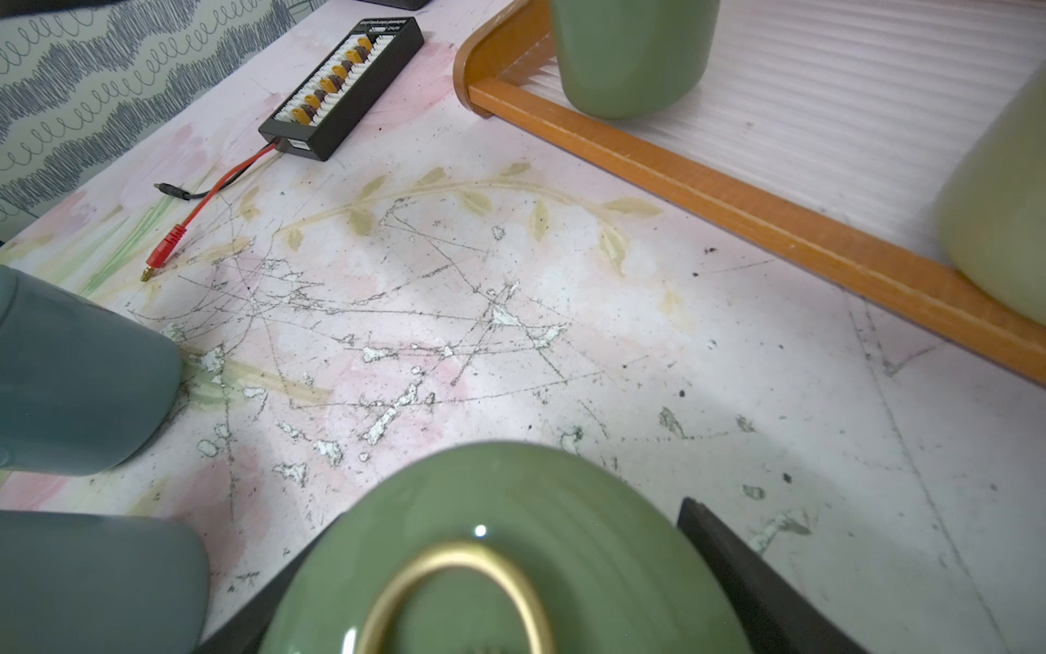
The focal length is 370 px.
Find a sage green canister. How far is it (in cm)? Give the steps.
Pixel: (89, 369)
Opposite edges: (90, 302), (90, 473)
Size in pixels = 473 - 302 = 171 px
Actual size ~ 8.1 cm
Depth = focal length * actual size / size in pixels = 370 * 8.1 / 171 = 17.5 cm
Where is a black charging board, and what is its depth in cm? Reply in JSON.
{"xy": [314, 141], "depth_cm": 26.5}
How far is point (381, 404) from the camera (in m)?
0.171
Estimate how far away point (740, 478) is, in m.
0.123
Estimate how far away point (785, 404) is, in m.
0.129
